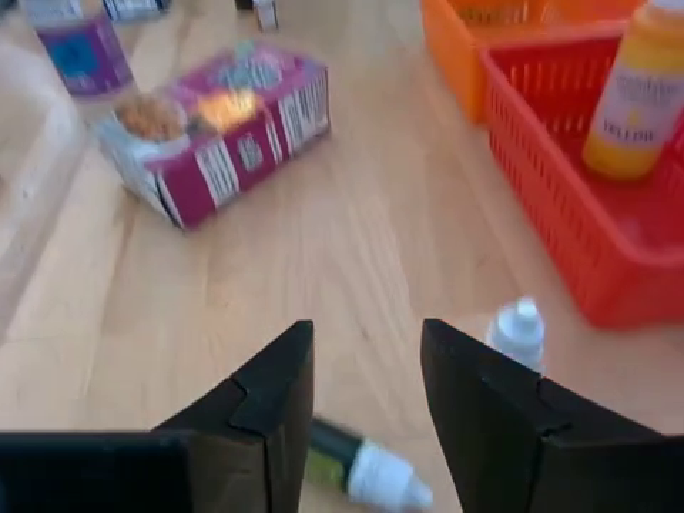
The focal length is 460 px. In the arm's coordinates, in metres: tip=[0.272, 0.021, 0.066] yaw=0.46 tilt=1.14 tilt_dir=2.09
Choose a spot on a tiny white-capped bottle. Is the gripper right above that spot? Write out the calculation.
Tiny white-capped bottle: at (516, 327)
Spot straight below the gripper: (377, 440)
Error right in the picture ≈ 0.046 m
Error up in the picture ≈ 0.020 m
Picture right, in the arm's axes = (cos(yaw), sin(yaw)) = (cos(0.46), sin(0.46)) = (0.896, 0.444)
Picture up, in the arm's axes = (-sin(yaw), cos(yaw)) = (-0.444, 0.896)
Move = error right * picture right + error up * picture up = 0.046 * (0.896, 0.444) + 0.020 * (-0.444, 0.896) = (0.032, 0.038) m
New position = tip + move = (0.272, 0.021) + (0.032, 0.038) = (0.304, 0.059) m
Length of the move = sqrt(0.032^2 + 0.038^2) = 0.050 m
Lined up (within 0.02 m)? 0.050 >= 0.02, so no
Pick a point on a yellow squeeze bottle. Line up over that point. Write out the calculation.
Yellow squeeze bottle: at (676, 30)
Spot straight below the gripper: (377, 440)
Error right in the picture ≈ 0.134 m
Error up in the picture ≈ 0.129 m
Picture right, in the arm's axes = (cos(yaw), sin(yaw)) = (cos(0.46), sin(0.46)) = (0.896, 0.444)
Picture up, in the arm's axes = (-sin(yaw), cos(yaw)) = (-0.444, 0.896)
Move = error right * picture right + error up * picture up = 0.134 * (0.896, 0.444) + 0.129 * (-0.444, 0.896) = (0.063, 0.175) m
New position = tip + move = (0.272, 0.021) + (0.063, 0.175) = (0.335, 0.196) m
Length of the move = sqrt(0.063^2 + 0.175^2) = 0.186 m
Lined up before moving (within 0.02 m)? 0.186 >= 0.02, so no
